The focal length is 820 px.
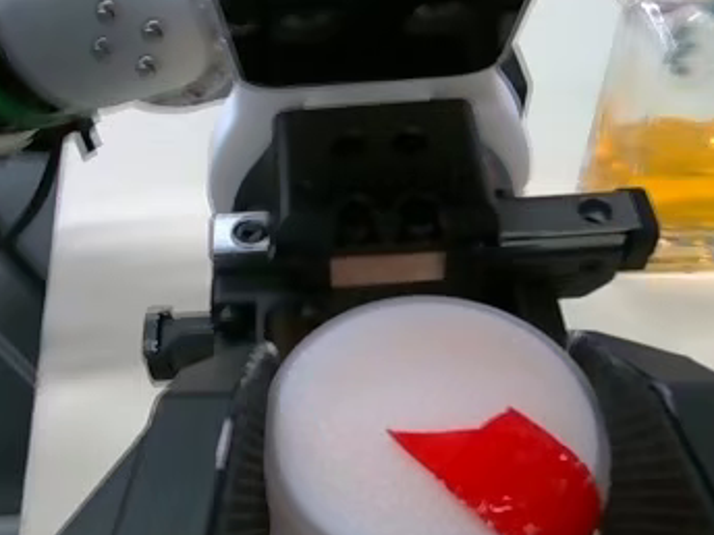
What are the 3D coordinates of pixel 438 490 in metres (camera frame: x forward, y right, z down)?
(0.077, 0.008, 0.021)

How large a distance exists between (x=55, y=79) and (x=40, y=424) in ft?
0.49

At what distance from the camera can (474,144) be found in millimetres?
134

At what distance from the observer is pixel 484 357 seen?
3.88 inches

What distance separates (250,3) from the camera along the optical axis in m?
0.10

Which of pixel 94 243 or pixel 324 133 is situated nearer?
pixel 324 133

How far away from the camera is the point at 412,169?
5.21 inches

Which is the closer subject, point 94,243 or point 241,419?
point 241,419

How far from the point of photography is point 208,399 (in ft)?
0.25

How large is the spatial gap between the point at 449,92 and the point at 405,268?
30mm

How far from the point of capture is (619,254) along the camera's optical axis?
0.14 metres

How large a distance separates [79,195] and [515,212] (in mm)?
334

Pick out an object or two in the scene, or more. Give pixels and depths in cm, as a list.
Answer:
- cap (432, 459): 8.0 cm

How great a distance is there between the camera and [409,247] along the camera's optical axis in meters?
0.13

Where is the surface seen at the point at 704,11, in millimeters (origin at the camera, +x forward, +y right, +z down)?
(347, 145, -107)

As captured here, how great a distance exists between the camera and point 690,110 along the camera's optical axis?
36.1 cm

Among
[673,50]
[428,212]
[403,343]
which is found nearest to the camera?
[403,343]
